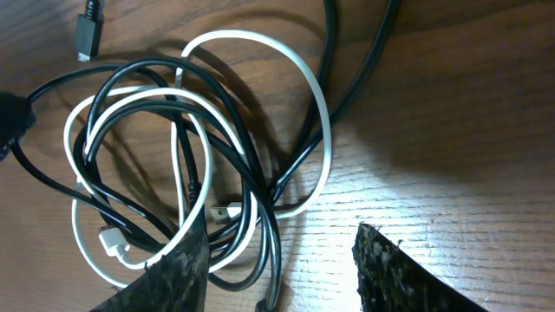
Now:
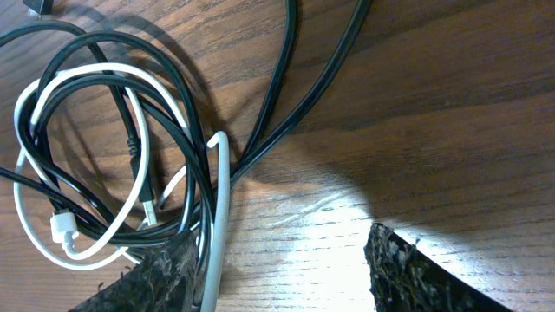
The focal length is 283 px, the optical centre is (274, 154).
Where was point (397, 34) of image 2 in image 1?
out of view
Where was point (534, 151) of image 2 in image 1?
[467, 72]
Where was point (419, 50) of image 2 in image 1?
out of view
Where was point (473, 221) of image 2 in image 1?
[415, 136]
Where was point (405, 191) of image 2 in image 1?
[360, 111]
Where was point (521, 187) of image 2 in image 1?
[455, 105]
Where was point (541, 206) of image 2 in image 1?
[469, 121]
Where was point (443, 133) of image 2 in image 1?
[395, 57]
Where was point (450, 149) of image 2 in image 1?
[400, 71]
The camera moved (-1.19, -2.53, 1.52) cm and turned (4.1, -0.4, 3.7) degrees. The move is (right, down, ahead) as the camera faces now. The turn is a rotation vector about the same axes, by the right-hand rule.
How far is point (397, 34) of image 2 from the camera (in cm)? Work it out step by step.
Same point in image 1: out of view, so can't triangulate
Depth ≈ 9.2 cm
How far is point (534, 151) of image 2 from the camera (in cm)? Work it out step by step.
Same point in image 1: (467, 72)
Lens distortion: small
Corrected for the turn = (467, 72) rotated by (-4.1, 0.4, -3.7) degrees = (461, 81)
Shift in x = 461 - 534 = -73 px
Pixels from centre = 461 - 274 = 187 px
Depth = (focal length × move right - pixels from centre × move ahead) / shift = (283 × (-1.19) - 187 × 1.52) / (-73) = (-336.77 - 284.24) / (-73) = -621.01 / (-73) = 8.5 cm
